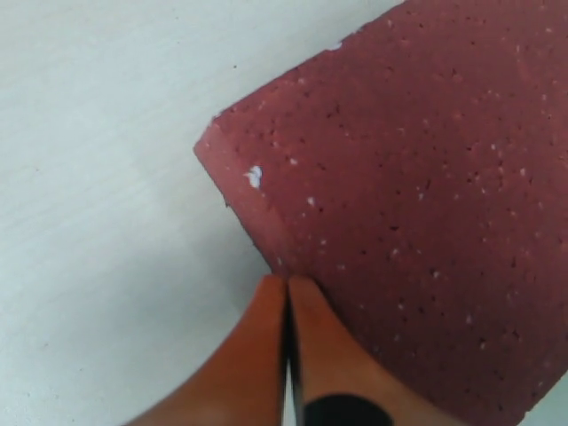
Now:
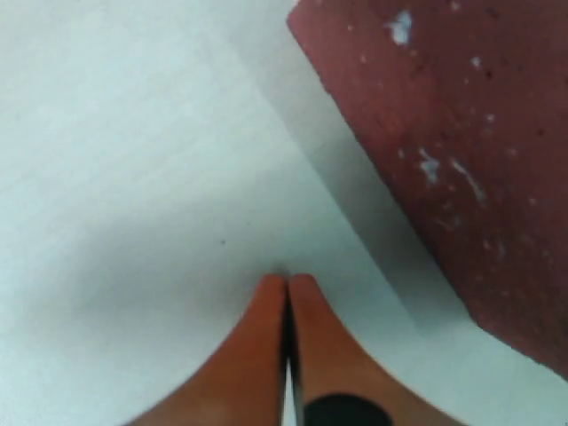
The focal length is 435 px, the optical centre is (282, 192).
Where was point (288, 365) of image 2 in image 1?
on the gripper
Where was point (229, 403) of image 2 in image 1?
on the gripper
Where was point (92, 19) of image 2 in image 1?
out of view
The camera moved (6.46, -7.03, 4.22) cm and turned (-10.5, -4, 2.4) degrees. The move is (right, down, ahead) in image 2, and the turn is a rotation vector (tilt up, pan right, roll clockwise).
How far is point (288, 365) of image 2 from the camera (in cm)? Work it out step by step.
Same point in image 1: it moves with the camera, so can't triangulate
Depth ≈ 10.6 cm
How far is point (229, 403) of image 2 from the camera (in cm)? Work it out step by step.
Same point in image 1: it moves with the camera, so can't triangulate
Depth ≈ 6.3 cm
